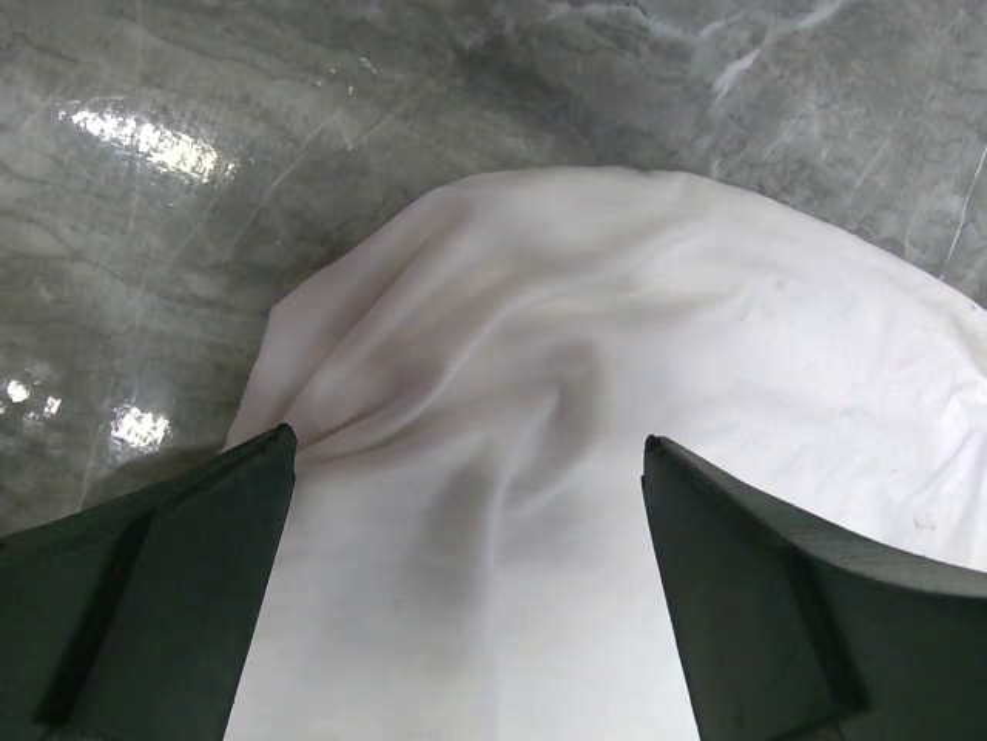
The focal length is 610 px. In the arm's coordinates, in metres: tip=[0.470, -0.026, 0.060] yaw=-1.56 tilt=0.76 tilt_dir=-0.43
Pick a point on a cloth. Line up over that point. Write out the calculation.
Cloth: pixel (474, 374)
Where the gripper would land: (426, 408)
Offset right in the picture ≈ 0.016 m
Offset up in the picture ≈ 0.009 m
Picture right, in the arm's axes = (cos(yaw), sin(yaw)) = (cos(-1.56), sin(-1.56)) = (0.011, -1.000)
Picture up, in the arm's axes = (-sin(yaw), cos(yaw)) = (1.000, 0.011)
Move = offset right × picture right + offset up × picture up = 0.016 × (0.011, -1.000) + 0.009 × (1.000, 0.011) = (0.009, -0.016) m
New position = tip + move = (0.470, -0.026) + (0.009, -0.016) = (0.479, -0.042) m
Length of the move = √(0.009² + (-0.016)²) = 0.018 m
Already lined up (within 0.02 m)? 0.018 < 0.02, so yes
